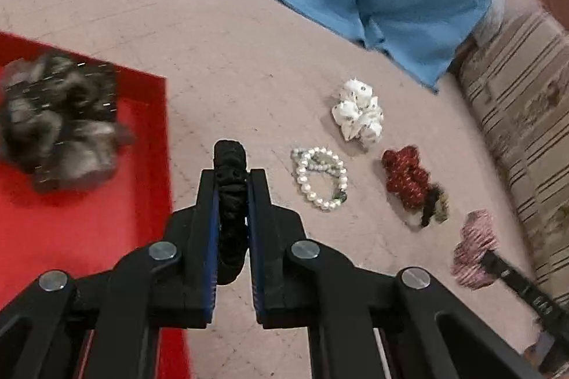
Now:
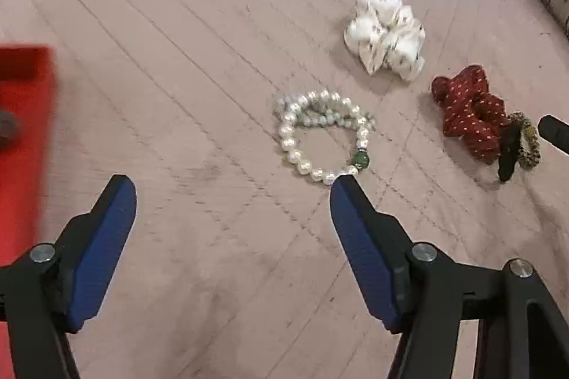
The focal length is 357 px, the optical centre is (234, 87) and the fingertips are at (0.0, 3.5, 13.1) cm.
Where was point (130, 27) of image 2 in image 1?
[194, 70]
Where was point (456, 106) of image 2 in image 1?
[399, 171]
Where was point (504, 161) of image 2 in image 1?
[425, 213]
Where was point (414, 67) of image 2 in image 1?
[376, 141]
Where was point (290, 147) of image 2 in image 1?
[304, 182]
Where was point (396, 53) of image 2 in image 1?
[368, 130]
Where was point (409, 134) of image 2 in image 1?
[367, 185]
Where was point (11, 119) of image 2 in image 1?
[129, 130]
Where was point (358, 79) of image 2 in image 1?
[338, 142]
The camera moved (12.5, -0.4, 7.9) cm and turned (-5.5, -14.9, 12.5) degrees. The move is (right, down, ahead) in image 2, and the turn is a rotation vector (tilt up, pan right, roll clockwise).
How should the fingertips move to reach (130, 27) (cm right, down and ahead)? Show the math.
Same point in image 1: (194, 70)
Lens distortion: small
Corrected for the turn = (194, 70) rotated by (5.5, 14.9, -12.5) degrees = (280, 34)
Disparity in x = 280 - 130 = 150 px
Pixels from centre = 280 - 234 = 46 px
Depth = (focal length · move right - pixels from centre · move ahead) / disparity = (357 · 12.5 - 46 · 7.9) / 150 = (4462.5 - 363.4) / 150 = 4099.1 / 150 = 27.3 cm
Right of the camera ≈ -8.3 cm
Down from the camera ≈ -4.8 cm
Offset = (right, down, depth) - fingertips = (-8.3, -4.8, 27.3) - (0.0, 3.5, 13.1) = (-8.3, -8.3, 14.2) cm
Is that point where the fingertips would close? no
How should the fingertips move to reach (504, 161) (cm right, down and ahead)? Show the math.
Same point in image 1: (425, 213)
Lens distortion: too large to triangulate
Estimated depth ≈ 22.9 cm
Right of the camera ≈ 22.4 cm
Down from the camera ≈ 6.1 cm
Offset = (right, down, depth) - fingertips = (22.4, 6.1, 22.9) - (0.0, 3.5, 13.1) = (22.4, 2.6, 9.8) cm
Is that point where the fingertips would close? no
